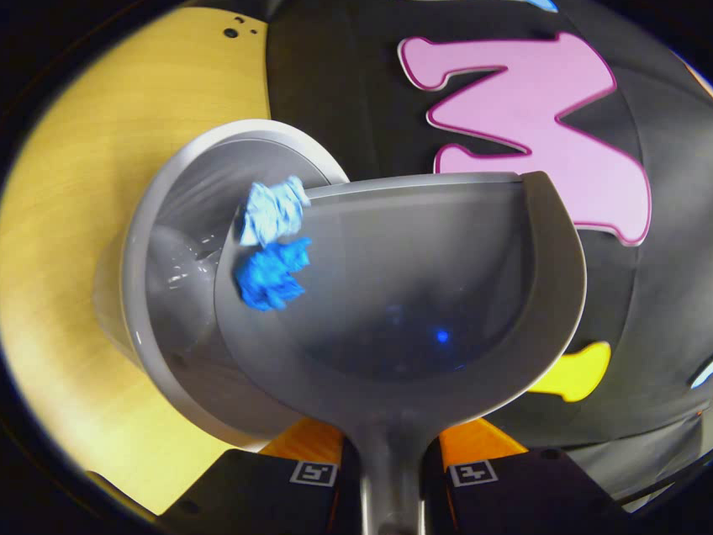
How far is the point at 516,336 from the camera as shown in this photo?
0.407 feet

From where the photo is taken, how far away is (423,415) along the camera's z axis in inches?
4.17

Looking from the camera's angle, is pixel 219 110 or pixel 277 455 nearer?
pixel 277 455

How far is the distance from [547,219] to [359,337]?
0.455 feet

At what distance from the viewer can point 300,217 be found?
0.588ft

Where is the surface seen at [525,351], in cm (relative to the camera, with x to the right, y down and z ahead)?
(8.4, 4.8, 11.0)

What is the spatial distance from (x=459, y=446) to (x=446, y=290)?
0.323ft

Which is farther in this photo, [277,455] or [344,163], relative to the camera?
[344,163]

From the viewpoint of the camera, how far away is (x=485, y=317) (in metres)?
0.139

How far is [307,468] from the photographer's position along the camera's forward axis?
0.063m

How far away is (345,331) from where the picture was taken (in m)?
0.157

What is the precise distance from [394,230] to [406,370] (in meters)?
0.096

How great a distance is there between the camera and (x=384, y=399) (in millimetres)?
126

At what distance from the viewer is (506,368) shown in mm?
110

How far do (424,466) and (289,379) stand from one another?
0.086 m

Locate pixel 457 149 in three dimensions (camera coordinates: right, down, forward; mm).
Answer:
(131, -182, 310)

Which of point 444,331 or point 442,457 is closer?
point 442,457

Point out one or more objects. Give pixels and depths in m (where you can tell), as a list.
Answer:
- garbage bin (184, 304)
- desk (67, 221)
- dustpan (402, 304): 0.155 m
